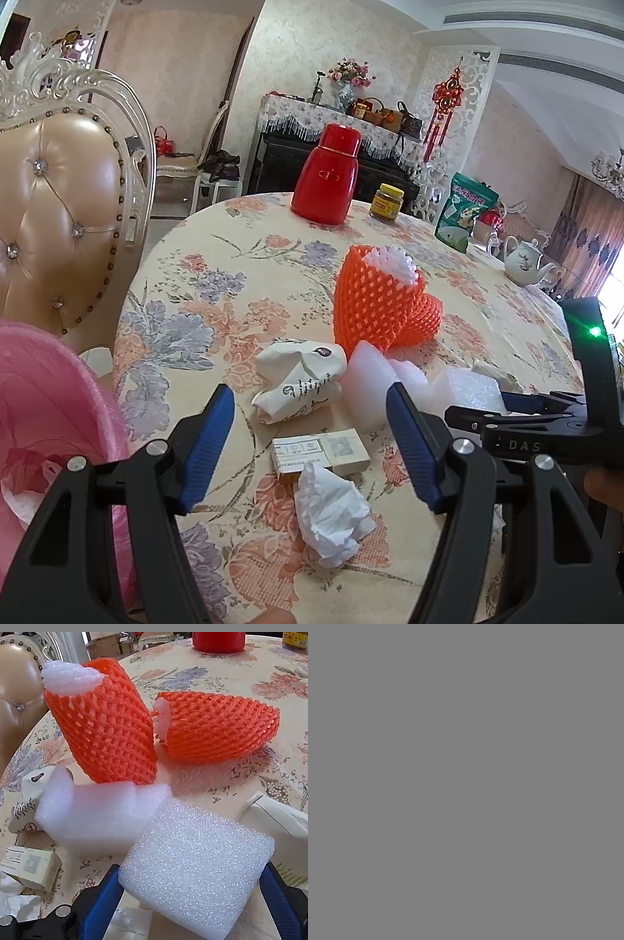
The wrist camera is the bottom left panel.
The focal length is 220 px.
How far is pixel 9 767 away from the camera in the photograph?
1.002 feet

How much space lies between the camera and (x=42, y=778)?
17.4cm

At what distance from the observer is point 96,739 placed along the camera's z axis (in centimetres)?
15.2

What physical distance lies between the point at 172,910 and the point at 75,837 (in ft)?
0.297

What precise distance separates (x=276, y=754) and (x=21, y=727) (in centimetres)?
58.0

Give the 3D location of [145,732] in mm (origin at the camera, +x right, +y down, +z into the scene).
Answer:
(-8, -44, 177)

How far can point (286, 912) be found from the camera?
0.064m

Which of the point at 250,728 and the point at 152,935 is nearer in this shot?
the point at 152,935

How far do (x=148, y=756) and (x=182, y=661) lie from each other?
0.356m

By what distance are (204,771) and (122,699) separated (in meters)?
0.110

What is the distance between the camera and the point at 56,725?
34.5 centimetres

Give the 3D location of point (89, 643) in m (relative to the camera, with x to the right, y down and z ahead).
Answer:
(-1.284, -2.598, 3.238)

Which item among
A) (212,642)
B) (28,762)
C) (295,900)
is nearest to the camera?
(295,900)

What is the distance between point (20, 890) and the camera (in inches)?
6.00

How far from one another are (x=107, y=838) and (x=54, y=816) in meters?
0.042

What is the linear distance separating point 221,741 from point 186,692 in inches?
2.24

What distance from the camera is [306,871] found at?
10.5 centimetres

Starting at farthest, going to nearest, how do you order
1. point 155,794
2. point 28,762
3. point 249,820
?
point 28,762 → point 155,794 → point 249,820

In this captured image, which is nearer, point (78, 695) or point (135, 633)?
point (78, 695)

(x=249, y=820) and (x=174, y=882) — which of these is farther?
(x=249, y=820)

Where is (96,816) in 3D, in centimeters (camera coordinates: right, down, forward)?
(-4.1, 2.1, 15.1)

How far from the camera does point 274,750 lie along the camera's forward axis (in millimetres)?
215

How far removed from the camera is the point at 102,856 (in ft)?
0.564
